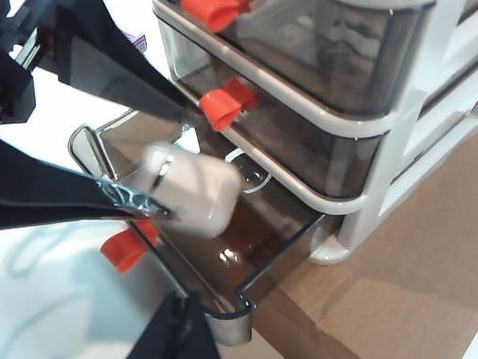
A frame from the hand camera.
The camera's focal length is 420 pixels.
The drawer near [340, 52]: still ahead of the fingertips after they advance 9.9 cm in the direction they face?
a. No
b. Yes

a. No

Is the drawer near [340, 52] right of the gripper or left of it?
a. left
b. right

b. right

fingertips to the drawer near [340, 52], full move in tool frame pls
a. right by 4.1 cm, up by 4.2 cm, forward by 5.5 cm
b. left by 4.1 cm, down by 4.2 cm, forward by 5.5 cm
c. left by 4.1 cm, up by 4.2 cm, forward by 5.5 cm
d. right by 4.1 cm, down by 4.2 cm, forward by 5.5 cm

a. right by 4.1 cm, up by 4.2 cm, forward by 5.5 cm

